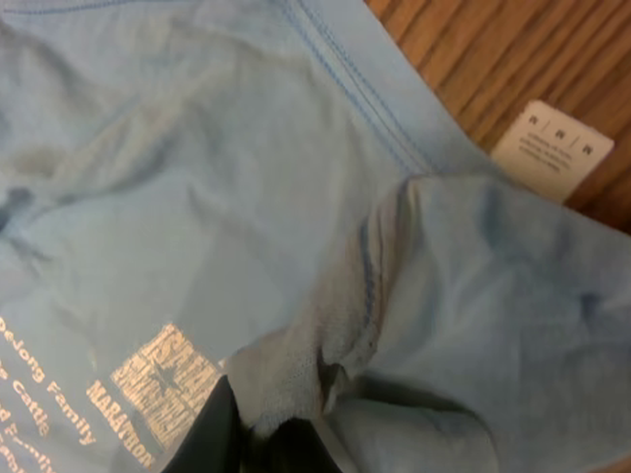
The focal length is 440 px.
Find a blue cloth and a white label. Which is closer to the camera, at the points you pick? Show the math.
Blue cloth: at (113, 162), depth ≈ 19.0 cm
White label: at (550, 150), depth ≈ 13.5 cm
Compare the depths: 13.5 < 19.0
Answer: white label
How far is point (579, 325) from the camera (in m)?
0.134
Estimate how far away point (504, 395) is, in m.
0.143
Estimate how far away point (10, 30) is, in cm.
21.1
